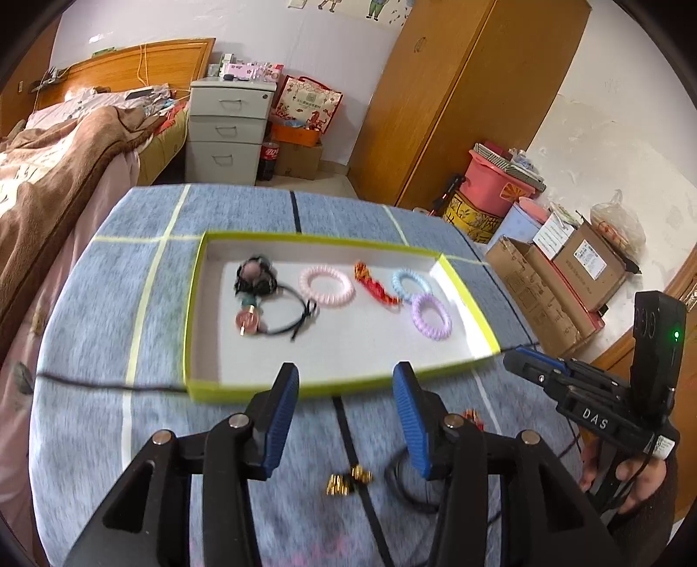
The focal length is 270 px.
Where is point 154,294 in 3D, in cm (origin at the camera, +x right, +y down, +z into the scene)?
(-16.6, -0.5, 19.2)

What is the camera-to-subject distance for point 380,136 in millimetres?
1237

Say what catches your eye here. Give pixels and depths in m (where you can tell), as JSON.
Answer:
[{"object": "purple coil ring", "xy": [431, 315]}, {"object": "blue coil ring", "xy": [412, 284]}, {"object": "pink coil ring", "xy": [326, 286]}, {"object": "red knot", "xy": [374, 287], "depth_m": 0.273}, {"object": "black cord", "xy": [404, 484]}]

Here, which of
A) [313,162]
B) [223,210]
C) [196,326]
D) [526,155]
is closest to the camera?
[196,326]

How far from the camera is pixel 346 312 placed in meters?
0.250

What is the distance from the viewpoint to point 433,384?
0.746 feet

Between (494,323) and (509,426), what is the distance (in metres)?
0.144

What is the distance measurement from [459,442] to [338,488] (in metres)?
0.118

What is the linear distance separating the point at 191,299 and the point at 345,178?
178.3 cm

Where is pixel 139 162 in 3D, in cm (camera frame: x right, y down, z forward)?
(-64.2, -42.9, 57.0)

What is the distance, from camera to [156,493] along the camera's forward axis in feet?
0.136

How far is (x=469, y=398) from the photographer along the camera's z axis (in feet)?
0.752

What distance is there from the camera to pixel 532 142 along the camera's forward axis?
900mm

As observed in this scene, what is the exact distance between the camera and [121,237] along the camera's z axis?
8.47 inches

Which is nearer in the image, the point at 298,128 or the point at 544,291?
the point at 544,291

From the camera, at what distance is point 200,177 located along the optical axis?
1114 millimetres

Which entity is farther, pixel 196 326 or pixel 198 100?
pixel 198 100

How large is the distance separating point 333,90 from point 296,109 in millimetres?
313
